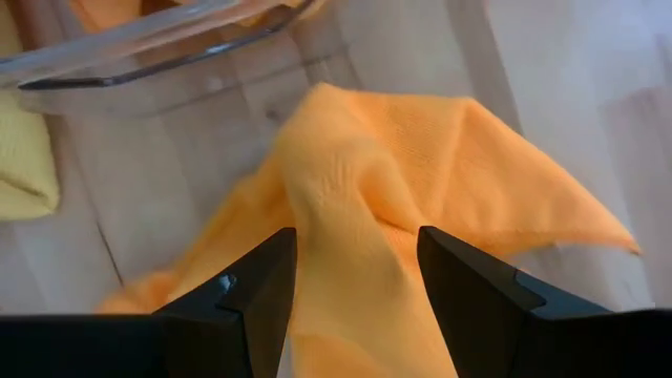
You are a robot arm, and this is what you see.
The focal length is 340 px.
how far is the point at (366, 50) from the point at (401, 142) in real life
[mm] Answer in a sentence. As the crow flies, the point at (401, 142) to the point at (366, 50) is 53 millimetres.
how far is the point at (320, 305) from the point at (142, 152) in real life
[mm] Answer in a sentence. As the crow flies, the point at (142, 152) to the point at (320, 305) is 119 millimetres.
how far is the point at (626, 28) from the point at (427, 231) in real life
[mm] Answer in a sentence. As the crow flies, the point at (427, 231) to the point at (626, 28) is 177 millimetres.
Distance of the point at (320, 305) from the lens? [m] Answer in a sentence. Along the camera's viewing axis, the point at (320, 305) is 0.134 metres out.
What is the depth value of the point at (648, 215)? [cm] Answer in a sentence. From the viewpoint of this photo, the point at (648, 215) is 18.9 centimetres away.
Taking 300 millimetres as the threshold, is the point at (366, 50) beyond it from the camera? No.
